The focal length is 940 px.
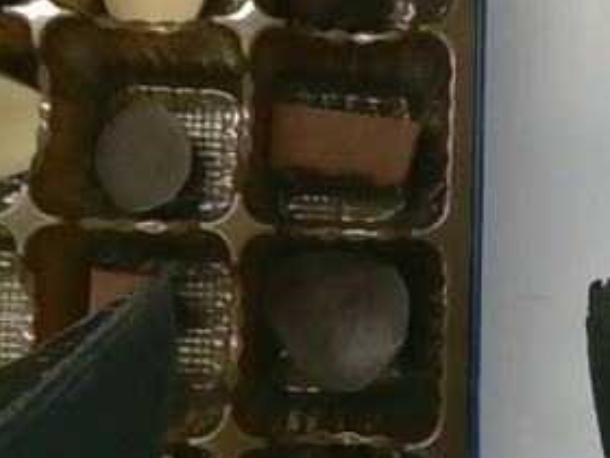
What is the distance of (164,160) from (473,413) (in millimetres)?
92

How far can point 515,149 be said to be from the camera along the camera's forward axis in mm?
242

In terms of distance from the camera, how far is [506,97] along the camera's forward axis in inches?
9.57

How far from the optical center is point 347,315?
0.21m

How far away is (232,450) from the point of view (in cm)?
19.5

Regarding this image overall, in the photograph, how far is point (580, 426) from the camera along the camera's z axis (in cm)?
23.7

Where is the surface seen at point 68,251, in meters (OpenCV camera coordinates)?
(-0.049, 0.005, 0.205)

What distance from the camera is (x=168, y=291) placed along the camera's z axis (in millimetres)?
143

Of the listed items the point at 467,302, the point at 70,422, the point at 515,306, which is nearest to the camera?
the point at 70,422

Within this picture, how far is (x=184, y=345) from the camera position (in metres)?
0.22

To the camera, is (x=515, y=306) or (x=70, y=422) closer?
(x=70, y=422)

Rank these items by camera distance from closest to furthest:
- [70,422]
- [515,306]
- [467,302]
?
[70,422], [467,302], [515,306]

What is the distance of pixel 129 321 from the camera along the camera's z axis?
4.86 inches

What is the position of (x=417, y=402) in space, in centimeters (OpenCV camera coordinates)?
(2.5, 3.8, 20.7)

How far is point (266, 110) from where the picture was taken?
0.21 metres

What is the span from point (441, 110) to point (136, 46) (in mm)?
69

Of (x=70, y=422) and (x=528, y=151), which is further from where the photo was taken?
(x=528, y=151)

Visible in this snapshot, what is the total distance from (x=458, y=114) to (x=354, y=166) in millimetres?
36

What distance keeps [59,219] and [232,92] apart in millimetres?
58

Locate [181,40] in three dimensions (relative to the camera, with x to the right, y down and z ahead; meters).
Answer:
(-0.026, -0.041, 0.206)

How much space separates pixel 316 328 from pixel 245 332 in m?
0.02

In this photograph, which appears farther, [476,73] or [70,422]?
[476,73]

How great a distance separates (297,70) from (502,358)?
0.294ft
